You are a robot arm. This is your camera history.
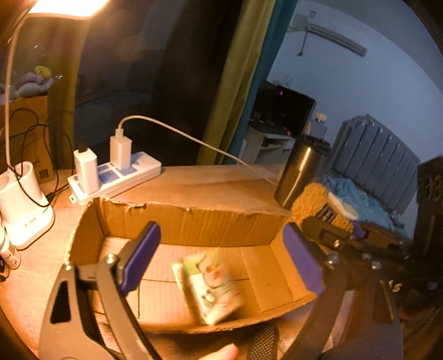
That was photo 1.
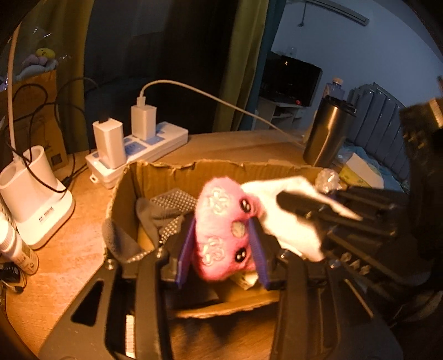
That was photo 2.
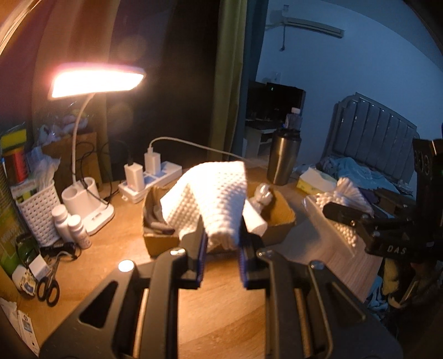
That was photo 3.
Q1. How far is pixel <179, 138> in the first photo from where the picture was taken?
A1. roughly 84 cm

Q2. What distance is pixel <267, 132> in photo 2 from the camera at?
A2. roughly 46 cm

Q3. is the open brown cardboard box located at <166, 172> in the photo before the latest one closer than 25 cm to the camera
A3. yes

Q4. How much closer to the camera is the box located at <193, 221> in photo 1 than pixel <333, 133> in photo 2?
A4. 9 cm

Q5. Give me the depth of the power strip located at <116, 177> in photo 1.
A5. roughly 26 cm

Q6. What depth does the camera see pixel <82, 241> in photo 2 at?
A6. roughly 13 cm

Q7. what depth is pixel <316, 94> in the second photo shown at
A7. roughly 155 cm

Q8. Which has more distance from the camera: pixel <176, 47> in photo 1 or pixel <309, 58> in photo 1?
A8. pixel <309, 58> in photo 1

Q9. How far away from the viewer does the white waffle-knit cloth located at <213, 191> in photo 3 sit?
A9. roughly 11 cm

